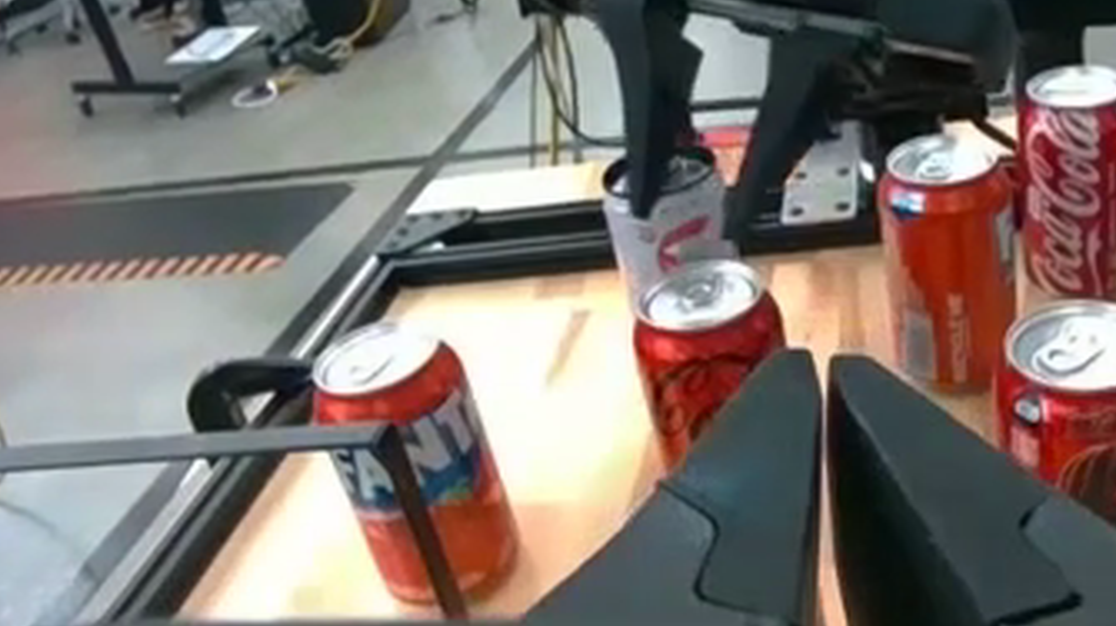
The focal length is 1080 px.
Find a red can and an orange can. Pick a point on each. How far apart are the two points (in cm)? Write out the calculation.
Red can: at (707, 331), depth ≈ 43.8 cm
Orange can: at (947, 194), depth ≈ 51.7 cm
Offset in the image plane ≈ 12.7 cm
Depth offset = 51.7 − 43.8 = 7.9 cm
Distance = √(offset in the image plane² + depth offset²) = √(12.7² + 7.9²) = 15.0 cm
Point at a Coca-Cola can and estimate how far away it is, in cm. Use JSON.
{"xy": [1071, 121], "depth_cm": 57.0}
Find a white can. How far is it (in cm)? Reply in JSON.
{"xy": [651, 264], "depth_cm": 49.3}
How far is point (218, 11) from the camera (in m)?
4.727
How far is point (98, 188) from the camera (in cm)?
358.4
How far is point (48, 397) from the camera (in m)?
2.444
